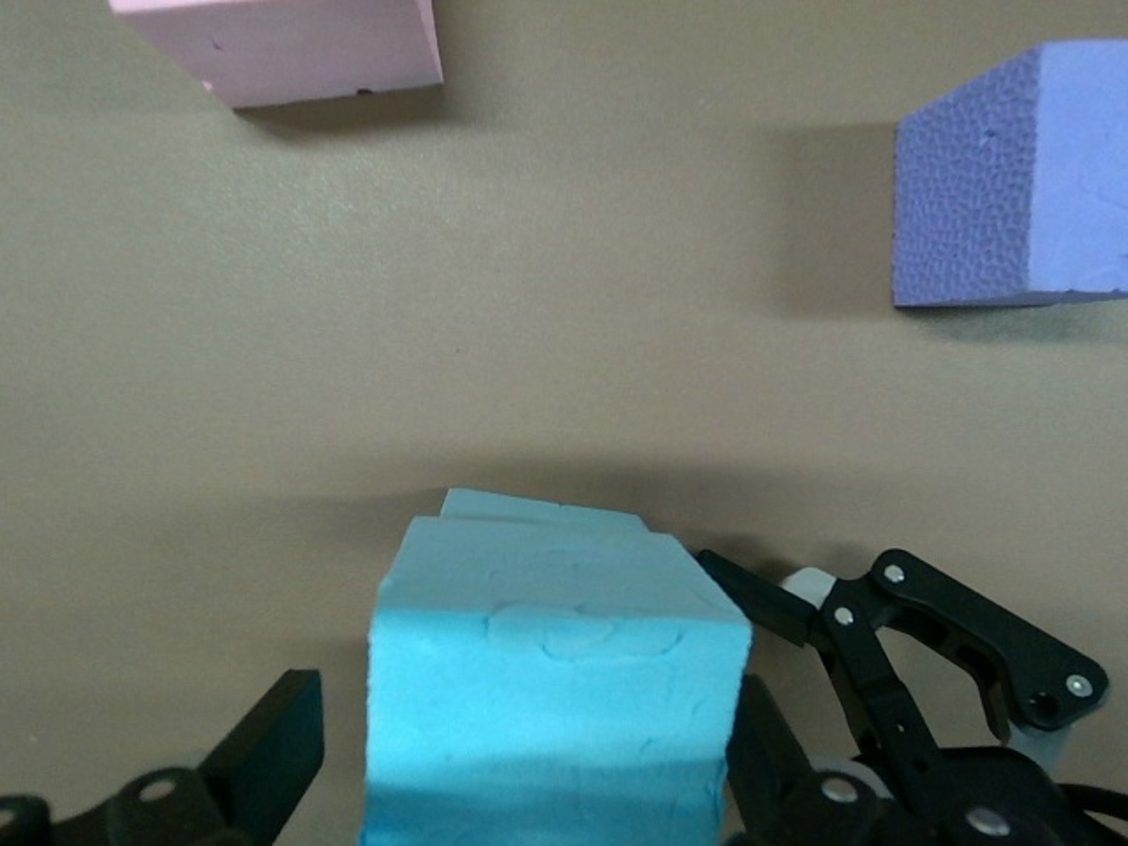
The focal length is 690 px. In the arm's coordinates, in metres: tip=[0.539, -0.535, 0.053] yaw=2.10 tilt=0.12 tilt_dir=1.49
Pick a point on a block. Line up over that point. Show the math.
Block: at (1012, 166)
Where the gripper would land: (520, 591)
Error right in the image ≈ 0.126 m
Error up in the image ≈ 0.124 m
Image right, in the arm's axes = (cos(yaw), sin(yaw)) = (cos(2.10), sin(2.10)) = (-0.505, 0.863)
Image up, in the arm's axes = (-sin(yaw), cos(yaw)) = (-0.863, -0.505)
Move = error right · image right + error up · image up = 0.126 · (-0.505, 0.863) + 0.124 · (-0.863, -0.505) = (-0.171, 0.046) m
Target = tip + move = (0.539, -0.535) + (-0.171, 0.046) = (0.368, -0.489) m
Distance to move = √((-0.171)² + 0.046²) = 0.177 m
Lined up before moving (within 0.02 m)? 0.177 ≥ 0.02, so no
